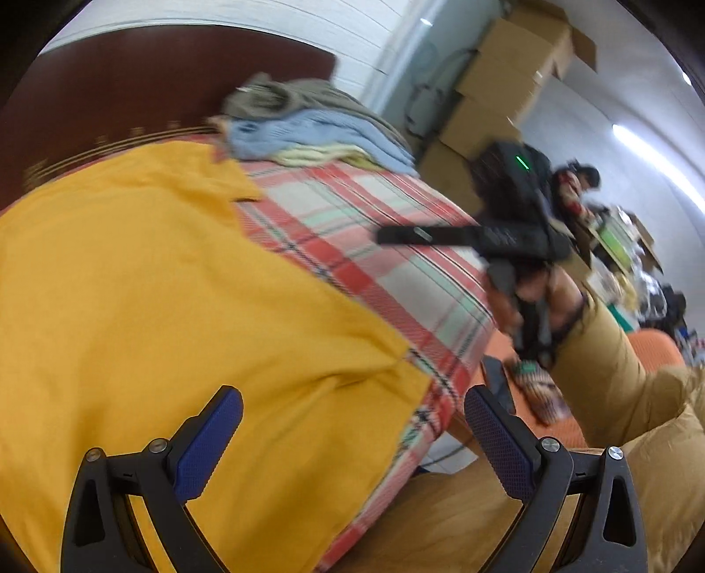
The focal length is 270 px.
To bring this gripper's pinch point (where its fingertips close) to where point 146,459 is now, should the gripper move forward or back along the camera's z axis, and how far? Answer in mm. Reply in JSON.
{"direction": "back", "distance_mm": 77}

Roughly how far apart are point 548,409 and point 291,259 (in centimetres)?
63.4

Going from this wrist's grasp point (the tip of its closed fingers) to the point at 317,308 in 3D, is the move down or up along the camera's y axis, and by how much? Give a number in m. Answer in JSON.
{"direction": "up", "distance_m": 0.037}

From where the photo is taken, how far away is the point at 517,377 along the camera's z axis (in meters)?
0.548

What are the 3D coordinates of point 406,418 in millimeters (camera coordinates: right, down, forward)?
(41, 84, 199)

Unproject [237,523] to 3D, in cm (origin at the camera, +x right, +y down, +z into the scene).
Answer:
(-6.5, 11.9, 10.8)

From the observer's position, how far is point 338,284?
271 millimetres

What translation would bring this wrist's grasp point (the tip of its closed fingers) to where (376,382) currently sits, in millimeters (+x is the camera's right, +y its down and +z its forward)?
(18, 21, 76)

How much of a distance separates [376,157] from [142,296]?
1.716 feet

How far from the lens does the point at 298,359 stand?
0.590 ft

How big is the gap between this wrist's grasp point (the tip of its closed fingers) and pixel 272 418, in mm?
64

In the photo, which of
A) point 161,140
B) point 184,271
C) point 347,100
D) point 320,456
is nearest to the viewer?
point 320,456

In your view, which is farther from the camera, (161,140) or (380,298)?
(161,140)

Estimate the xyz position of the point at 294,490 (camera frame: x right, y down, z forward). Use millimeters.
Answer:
(-35, 107, 134)

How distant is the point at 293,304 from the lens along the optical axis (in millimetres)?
211

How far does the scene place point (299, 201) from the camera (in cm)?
34.9

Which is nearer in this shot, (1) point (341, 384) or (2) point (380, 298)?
(1) point (341, 384)

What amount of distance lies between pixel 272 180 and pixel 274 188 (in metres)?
0.023

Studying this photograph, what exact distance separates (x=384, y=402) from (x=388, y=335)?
0.182ft

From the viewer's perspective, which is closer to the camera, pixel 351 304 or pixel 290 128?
pixel 351 304

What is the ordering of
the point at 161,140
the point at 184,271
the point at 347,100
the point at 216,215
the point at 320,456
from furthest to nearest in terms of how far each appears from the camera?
the point at 347,100 > the point at 161,140 > the point at 216,215 > the point at 184,271 > the point at 320,456

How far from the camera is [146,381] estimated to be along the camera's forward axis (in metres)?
0.133

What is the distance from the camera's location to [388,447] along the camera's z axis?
17.7cm

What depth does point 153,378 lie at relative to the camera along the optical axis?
0.136m

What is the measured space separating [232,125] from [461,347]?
1.600 feet

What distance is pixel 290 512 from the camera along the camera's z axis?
0.124 m

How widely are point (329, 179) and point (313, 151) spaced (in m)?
0.061
